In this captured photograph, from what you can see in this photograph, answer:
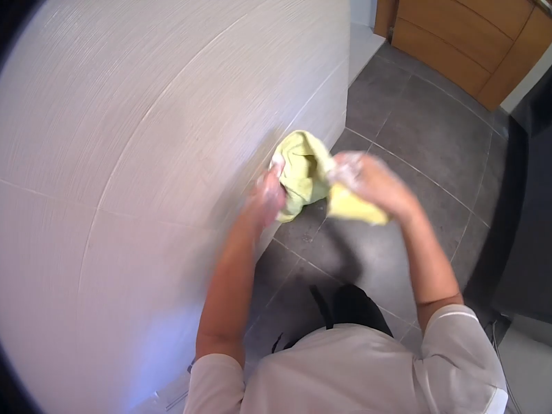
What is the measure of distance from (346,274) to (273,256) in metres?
0.32

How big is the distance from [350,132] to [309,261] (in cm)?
60.6

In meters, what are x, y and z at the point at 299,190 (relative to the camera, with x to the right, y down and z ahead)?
(0.040, -0.029, 0.366)

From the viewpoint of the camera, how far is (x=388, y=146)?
0.82 meters

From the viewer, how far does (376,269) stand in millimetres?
795

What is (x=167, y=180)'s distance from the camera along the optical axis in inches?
10.65

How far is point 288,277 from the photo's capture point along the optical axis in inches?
34.34

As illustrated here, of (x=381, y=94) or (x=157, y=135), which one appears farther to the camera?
(x=381, y=94)

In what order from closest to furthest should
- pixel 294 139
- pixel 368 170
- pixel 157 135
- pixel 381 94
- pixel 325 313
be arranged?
pixel 157 135, pixel 368 170, pixel 294 139, pixel 325 313, pixel 381 94

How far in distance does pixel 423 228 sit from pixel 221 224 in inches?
15.32

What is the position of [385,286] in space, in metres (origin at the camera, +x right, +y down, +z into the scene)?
(0.464, 0.345, 0.781)

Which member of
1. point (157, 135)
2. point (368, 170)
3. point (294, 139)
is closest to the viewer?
point (157, 135)

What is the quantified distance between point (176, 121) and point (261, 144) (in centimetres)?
22.7

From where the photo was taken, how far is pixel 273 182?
323mm

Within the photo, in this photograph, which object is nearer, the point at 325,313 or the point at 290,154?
the point at 290,154

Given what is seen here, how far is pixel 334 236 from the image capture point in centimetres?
85.7

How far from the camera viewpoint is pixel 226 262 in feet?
1.00

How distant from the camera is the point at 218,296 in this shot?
11.67 inches

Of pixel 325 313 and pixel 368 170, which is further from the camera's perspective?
pixel 325 313

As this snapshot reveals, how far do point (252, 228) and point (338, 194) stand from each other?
0.14 metres

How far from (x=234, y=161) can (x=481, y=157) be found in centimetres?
120.2

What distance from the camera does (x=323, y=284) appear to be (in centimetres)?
80.6

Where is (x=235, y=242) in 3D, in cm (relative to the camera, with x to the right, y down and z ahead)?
(-6.0, 5.2, 31.0)
